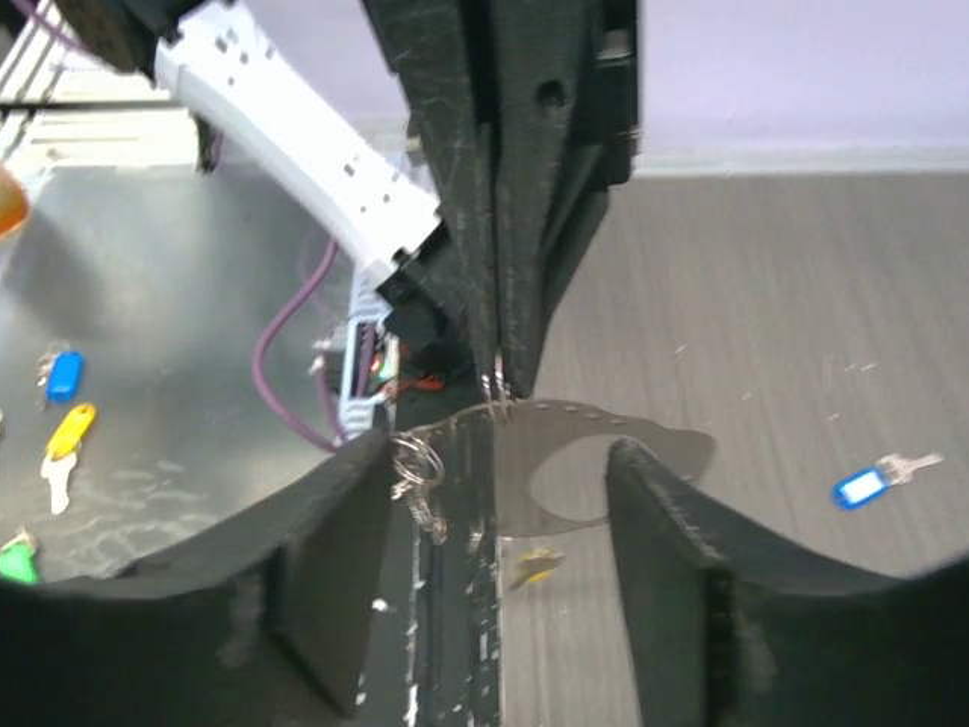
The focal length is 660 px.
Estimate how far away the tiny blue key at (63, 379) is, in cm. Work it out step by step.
Real size ≈ 4.7 cm
Edges: (58, 402), (70, 350)
Apparent size = √((70 − 58)² + (402 − 350)²) = 53 px
Depth = focal length × real size ÷ apparent size = 660 × 4.7 ÷ 53 = 58.5 cm
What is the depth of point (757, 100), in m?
0.725
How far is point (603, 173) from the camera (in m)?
0.208
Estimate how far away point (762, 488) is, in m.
0.517
